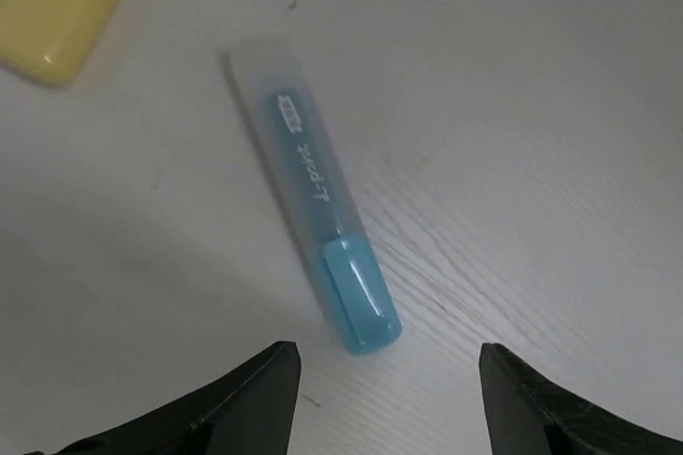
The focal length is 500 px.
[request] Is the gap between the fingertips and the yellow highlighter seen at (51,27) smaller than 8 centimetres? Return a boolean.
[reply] False
